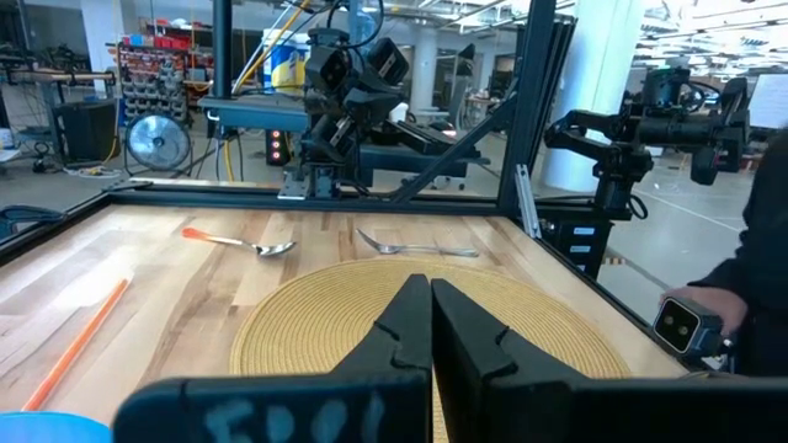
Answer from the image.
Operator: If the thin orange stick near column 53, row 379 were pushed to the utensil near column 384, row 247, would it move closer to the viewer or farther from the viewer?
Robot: farther
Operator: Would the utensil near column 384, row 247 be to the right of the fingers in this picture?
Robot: Nope.
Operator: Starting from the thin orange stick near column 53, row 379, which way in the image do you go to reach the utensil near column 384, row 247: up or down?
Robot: up
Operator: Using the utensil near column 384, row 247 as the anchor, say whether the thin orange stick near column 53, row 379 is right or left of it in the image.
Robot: left
